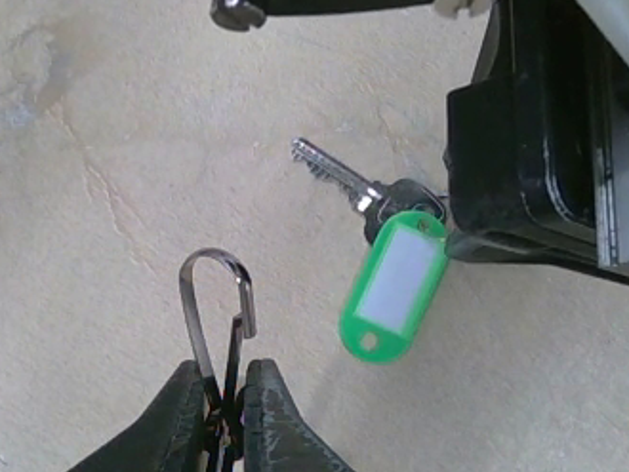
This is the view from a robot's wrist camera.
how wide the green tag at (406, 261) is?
roughly 2.2 centimetres
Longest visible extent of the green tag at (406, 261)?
roughly 4.9 centimetres
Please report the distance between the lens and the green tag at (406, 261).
roughly 22.5 centimetres
